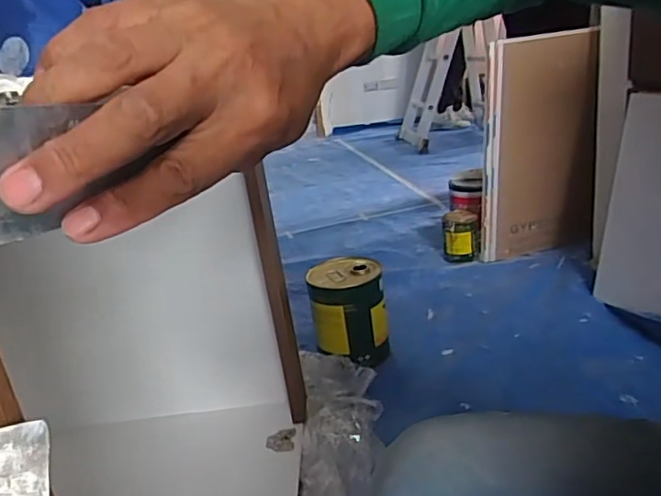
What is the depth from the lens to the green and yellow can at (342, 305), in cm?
127.2
